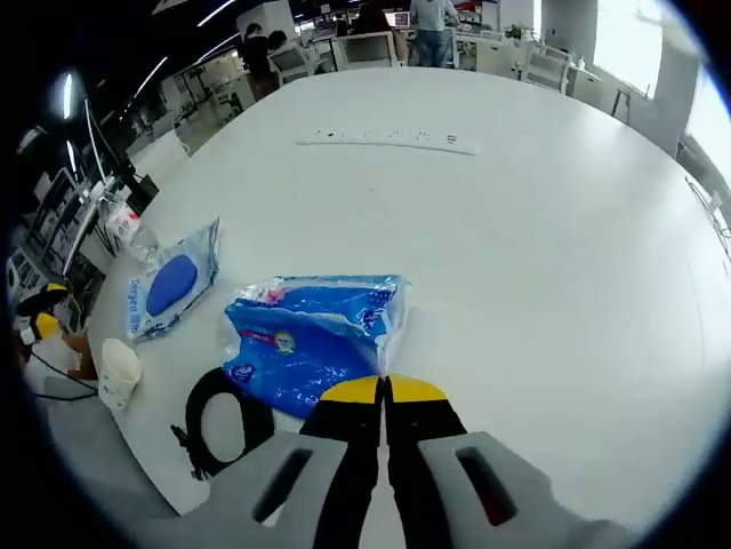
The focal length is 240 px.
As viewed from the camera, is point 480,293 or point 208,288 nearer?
point 480,293

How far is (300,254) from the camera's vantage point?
0.230 metres

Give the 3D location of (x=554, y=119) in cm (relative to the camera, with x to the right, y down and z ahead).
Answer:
(40.1, -33.2, 35.0)

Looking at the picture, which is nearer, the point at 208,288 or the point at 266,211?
the point at 208,288

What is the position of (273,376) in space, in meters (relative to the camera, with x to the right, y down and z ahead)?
(-0.068, 0.072, 0.138)

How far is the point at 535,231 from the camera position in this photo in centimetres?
20.6

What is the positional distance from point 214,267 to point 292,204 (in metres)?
0.120

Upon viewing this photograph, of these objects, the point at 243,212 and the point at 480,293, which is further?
the point at 243,212

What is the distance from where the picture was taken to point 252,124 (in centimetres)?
50.4

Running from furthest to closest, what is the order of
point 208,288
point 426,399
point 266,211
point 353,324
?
point 266,211 → point 208,288 → point 353,324 → point 426,399

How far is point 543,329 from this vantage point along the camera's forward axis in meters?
0.156

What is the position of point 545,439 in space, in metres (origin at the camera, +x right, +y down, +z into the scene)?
(0.125, 0.126, 0.109)

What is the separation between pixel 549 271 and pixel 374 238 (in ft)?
0.562

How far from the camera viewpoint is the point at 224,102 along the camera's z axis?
2929mm

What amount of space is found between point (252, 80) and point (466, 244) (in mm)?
4122

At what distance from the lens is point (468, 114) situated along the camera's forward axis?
1.165ft

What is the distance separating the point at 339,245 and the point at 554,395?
9.09 inches

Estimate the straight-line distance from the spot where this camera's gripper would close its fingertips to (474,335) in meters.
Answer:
0.073

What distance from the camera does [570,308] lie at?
159 mm

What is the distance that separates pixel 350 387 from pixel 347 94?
24.90 inches

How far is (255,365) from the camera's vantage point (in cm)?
14.4

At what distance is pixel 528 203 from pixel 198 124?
5.149 metres

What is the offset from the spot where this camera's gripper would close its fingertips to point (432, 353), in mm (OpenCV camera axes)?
(30, 7, 36)

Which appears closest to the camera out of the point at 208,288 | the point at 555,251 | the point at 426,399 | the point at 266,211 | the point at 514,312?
the point at 426,399

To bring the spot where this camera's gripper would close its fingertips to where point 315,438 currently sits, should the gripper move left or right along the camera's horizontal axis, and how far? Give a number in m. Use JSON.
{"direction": "left", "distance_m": 0.029}

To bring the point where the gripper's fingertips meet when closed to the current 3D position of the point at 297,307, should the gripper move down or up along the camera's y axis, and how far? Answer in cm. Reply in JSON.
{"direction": "up", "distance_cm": 3.1}

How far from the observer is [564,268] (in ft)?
0.588
